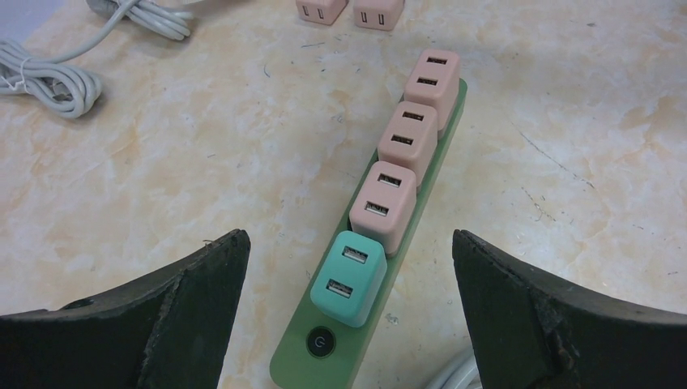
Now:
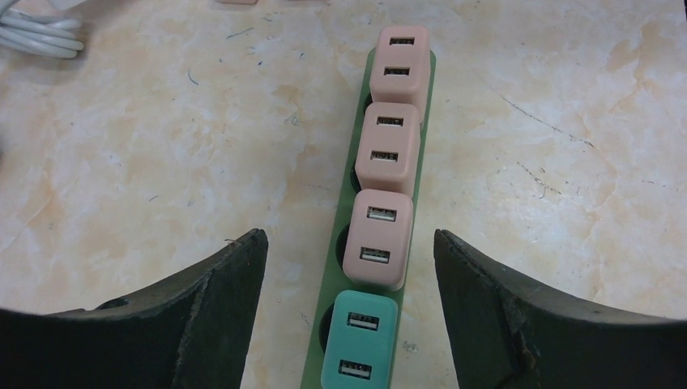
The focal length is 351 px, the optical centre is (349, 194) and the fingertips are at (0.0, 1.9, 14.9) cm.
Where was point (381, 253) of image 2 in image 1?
[382, 209]
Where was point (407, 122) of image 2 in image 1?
[426, 119]
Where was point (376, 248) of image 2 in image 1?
[378, 203]
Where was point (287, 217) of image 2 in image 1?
[314, 192]
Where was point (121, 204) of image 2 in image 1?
[185, 156]
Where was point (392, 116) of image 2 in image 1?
[416, 113]
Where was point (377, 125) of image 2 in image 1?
[402, 117]
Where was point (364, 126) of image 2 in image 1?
[392, 116]
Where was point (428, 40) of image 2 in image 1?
[458, 63]
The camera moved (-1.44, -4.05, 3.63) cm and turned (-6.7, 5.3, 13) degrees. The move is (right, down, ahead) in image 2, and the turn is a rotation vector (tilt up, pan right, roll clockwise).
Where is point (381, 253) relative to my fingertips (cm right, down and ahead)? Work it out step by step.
In image 1: (382, 209)
Lens distortion: small
Corrected for the turn = (382, 209) rotated by (6.7, -5.3, -13) degrees = (348, 164)
Shift in y = 164 − 253 = -89 px
Pixels from centre = 164 − 194 = -30 px
Depth = (focal length × move down − pixels from centre × move ahead) / shift = (351 × (-4.05) − (-30) × 3.63) / (-89) = (-1421.55 − (-108.9)) / (-89) = -1312.65 / (-89) = 14.7 cm
Right of the camera = (x − centre x) × depth / focal length = (381 − 349) × 14.7 / 351 = 1.3 cm
Down from the camera = (y − centre y) × depth / focal length = (253 − 194) × 14.7 / 351 = 2.5 cm
Offset = (right, down, depth) − fingertips = (1.3, 2.5, 14.7) − (0.0, 1.9, 14.9) = (1.3, 0.6, -0.2) cm
Between the fingers? yes
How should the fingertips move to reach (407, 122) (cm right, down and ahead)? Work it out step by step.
In image 1: (426, 119)
Lens distortion: small
Corrected for the turn = (426, 119) rotated by (6.7, -5.3, -13) degrees = (371, 64)
Shift in y = 64 − 122 = -58 px
Pixels from centre = 64 − 194 = -130 px
Depth = (focal length × move down − pixels from centre × move ahead) / shift = (351 × (-4.05) − (-130) × 3.63) / (-58) = (-1421.55 − (-471.9)) / (-58) = -949.65 / (-58) = 16.4 cm
Right of the camera = (x − centre x) × depth / focal length = (407 − 349) × 16.4 / 351 = 2.7 cm
Down from the camera = (y − centre y) × depth / focal length = (122 − 194) × 16.4 / 351 = -3.4 cm
Offset = (right, down, depth) − fingertips = (2.7, -3.4, 16.4) − (0.0, 1.9, 14.9) = (2.7, -5.3, 1.5) cm
Between the fingers? no
